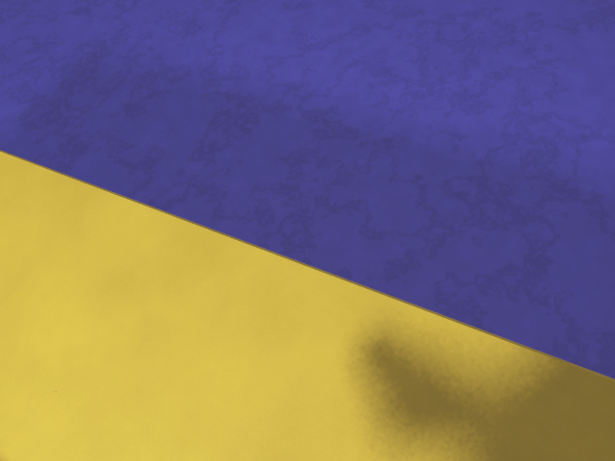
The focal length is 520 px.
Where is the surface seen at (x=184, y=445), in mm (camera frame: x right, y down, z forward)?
(-56, 97, 234)

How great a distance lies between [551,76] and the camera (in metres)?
1.408

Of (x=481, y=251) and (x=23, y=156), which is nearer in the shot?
(x=481, y=251)

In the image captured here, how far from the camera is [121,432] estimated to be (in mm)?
242

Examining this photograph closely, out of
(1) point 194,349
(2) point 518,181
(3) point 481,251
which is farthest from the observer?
(2) point 518,181

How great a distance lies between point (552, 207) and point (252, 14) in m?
1.173

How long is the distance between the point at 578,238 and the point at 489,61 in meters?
0.603

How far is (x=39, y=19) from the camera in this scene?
1975 millimetres

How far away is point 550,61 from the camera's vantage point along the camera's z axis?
1.436m

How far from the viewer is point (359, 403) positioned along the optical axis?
9.12 inches

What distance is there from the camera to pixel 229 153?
1449mm

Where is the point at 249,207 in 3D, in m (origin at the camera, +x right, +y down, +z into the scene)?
(-0.150, -0.058, 1.336)

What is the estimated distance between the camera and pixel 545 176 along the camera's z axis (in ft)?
4.076

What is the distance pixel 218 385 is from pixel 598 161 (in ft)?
4.137

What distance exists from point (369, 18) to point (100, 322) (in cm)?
159.6

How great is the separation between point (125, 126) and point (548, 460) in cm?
157.1

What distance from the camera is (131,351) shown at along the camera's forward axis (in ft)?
0.864

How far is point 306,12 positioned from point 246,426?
1.705 m

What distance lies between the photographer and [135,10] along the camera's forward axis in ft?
6.246

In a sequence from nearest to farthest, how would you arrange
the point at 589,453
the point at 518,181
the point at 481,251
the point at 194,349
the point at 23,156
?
the point at 589,453 → the point at 194,349 → the point at 481,251 → the point at 518,181 → the point at 23,156

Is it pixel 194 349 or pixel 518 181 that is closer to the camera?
pixel 194 349

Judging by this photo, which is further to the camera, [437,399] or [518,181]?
[518,181]

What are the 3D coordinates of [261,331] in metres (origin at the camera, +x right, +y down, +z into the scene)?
(-0.023, 0.051, 0.258)
